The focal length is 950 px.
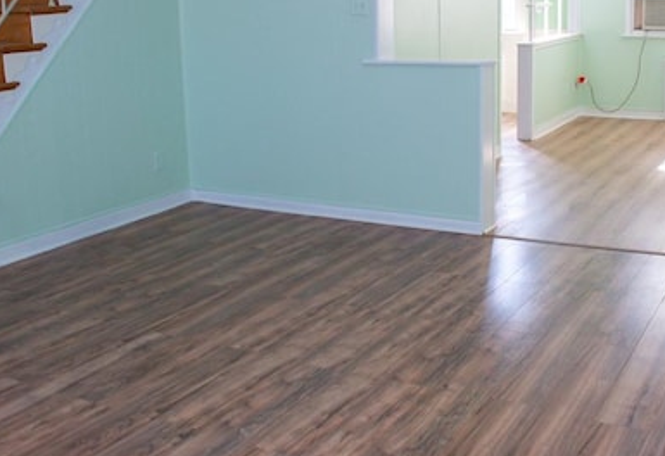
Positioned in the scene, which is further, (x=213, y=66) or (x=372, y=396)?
(x=213, y=66)

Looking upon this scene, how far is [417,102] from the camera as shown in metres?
5.52

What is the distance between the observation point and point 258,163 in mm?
6195

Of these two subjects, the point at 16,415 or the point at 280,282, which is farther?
the point at 280,282

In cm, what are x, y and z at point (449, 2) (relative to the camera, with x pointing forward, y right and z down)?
(696, 87, -168)

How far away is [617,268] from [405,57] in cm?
244

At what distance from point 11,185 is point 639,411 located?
3.50 metres

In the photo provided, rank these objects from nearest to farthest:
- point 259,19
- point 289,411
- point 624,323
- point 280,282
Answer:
1. point 289,411
2. point 624,323
3. point 280,282
4. point 259,19

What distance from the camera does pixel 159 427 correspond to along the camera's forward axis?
3248 millimetres

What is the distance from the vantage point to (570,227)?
18.2ft

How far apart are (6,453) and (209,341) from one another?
3.48 feet

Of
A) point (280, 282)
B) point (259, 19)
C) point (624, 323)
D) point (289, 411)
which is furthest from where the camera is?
point (259, 19)

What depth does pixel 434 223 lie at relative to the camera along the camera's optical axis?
561cm

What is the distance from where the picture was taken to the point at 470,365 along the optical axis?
3.64 meters

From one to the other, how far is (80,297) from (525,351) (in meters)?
2.14

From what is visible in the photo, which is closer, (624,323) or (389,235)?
(624,323)

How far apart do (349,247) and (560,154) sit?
10.2ft

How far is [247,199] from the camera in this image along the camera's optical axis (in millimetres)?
6290

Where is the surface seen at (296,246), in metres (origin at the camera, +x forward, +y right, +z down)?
(5.35, -0.20, 0.10)

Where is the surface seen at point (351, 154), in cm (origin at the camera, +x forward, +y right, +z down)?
(582, 12, -45)

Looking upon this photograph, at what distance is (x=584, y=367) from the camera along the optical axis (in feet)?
11.8

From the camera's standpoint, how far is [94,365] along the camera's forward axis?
12.4 ft

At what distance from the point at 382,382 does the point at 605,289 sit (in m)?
1.46
